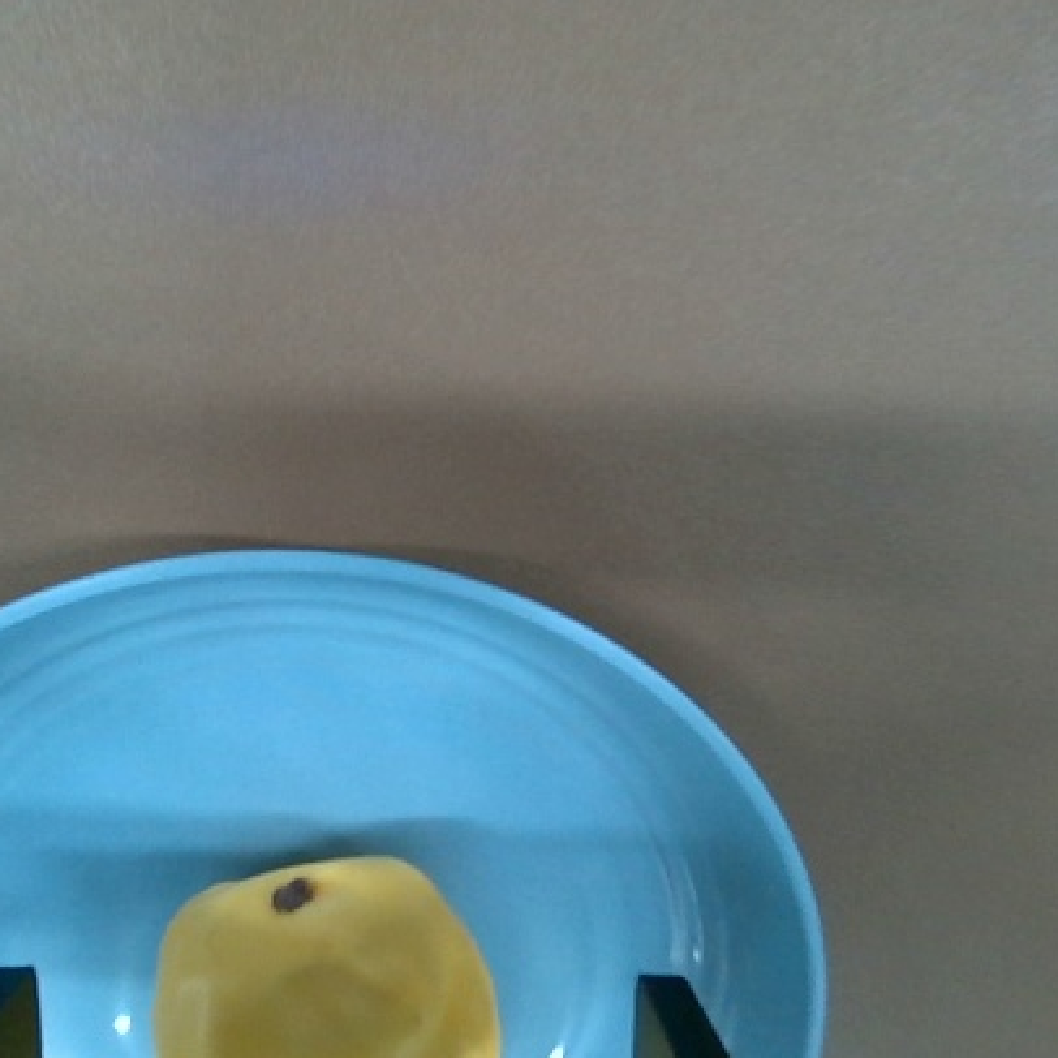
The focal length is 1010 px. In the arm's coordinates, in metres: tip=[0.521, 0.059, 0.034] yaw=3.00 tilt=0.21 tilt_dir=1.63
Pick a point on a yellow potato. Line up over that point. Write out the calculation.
Yellow potato: pixel (324, 1043)
Where the gripper would land: (346, 993)
Gap right in the picture: about -0.004 m
Gap up in the picture: about -0.001 m
Picture right, in the arm's axes = (cos(yaw), sin(yaw)) = (cos(3.00), sin(3.00)) = (-0.990, 0.141)
Picture up, in the arm's axes = (-sin(yaw), cos(yaw)) = (-0.141, -0.990)
Move = gap right * picture right + gap up * picture up = -0.004 * (-0.990, 0.141) + (-0.001) * (-0.141, -0.990) = (0.004, 0.000) m
Goal = tip + move = (0.521, 0.059) + (0.004, 0.000) = (0.525, 0.059) m
Length of the move = sqrt(0.004^2 + 0.000^2) = 0.004 m
Already lined up (within 0.02 m)? 0.004 < 0.02, so yes
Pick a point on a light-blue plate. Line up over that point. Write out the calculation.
Light-blue plate: pixel (97, 754)
Where the gripper would land: (346, 993)
Gap right in the picture: about -0.045 m
Gap up in the picture: about 0.029 m
Picture right, in the arm's axes = (cos(yaw), sin(yaw)) = (cos(3.00), sin(3.00)) = (-0.990, 0.141)
Picture up, in the arm's axes = (-sin(yaw), cos(yaw)) = (-0.141, -0.990)
Move = gap right * picture right + gap up * picture up = -0.045 * (-0.990, 0.141) + 0.029 * (-0.141, -0.990) = (0.040, -0.035) m
Goal = tip + move = (0.521, 0.059) + (0.040, -0.035) = (0.561, 0.024) m
Length of the move = sqrt(0.040^2 + (-0.035)^2) = 0.053 m
Already lined up (within 0.02 m)? 0.053 >= 0.02, so no
